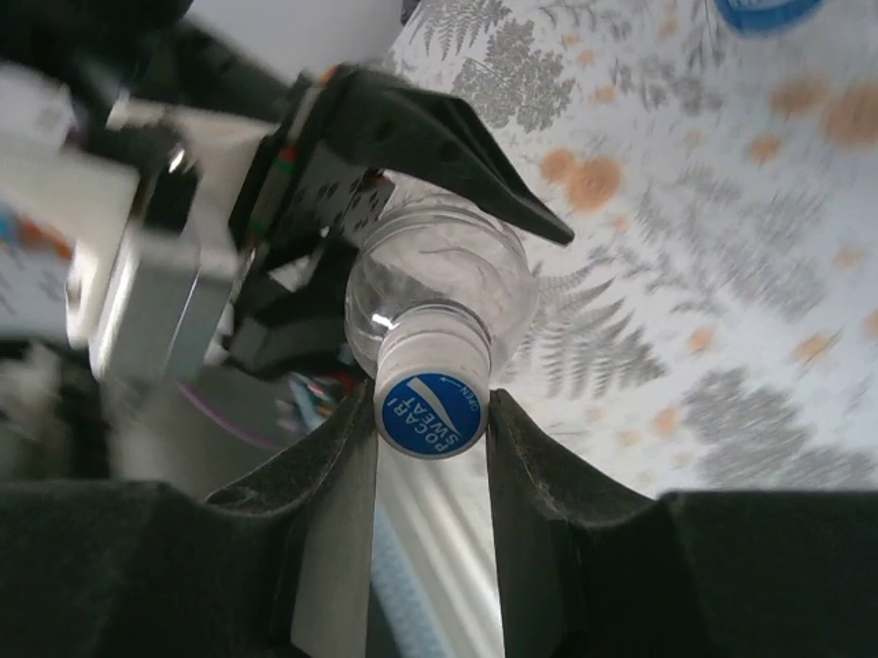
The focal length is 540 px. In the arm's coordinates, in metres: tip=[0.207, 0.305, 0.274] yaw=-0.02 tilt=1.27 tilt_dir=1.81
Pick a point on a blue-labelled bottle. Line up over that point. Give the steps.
Blue-labelled bottle: pixel (441, 309)
Spot straight below the gripper: (435, 396)
Gap right in the picture ≈ 0.004 m
Gap up in the picture ≈ 0.024 m
Picture right, in the arm's axes = (cos(yaw), sin(yaw)) = (cos(-0.02), sin(-0.02)) = (1.000, -0.020)
Picture up, in the arm's axes = (-sin(yaw), cos(yaw)) = (0.020, 1.000)
Move = gap right × picture right + gap up × picture up = 0.004 × (1.000, -0.020) + 0.024 × (0.020, 1.000) = (0.004, 0.024) m
Goal = tip + move = (0.207, 0.305) + (0.004, 0.024) = (0.211, 0.329) m
Length of the move = √(0.004² + 0.024²) = 0.024 m
Lined up to begin with (within 0.02 m)? 0.024 ≥ 0.02, so no
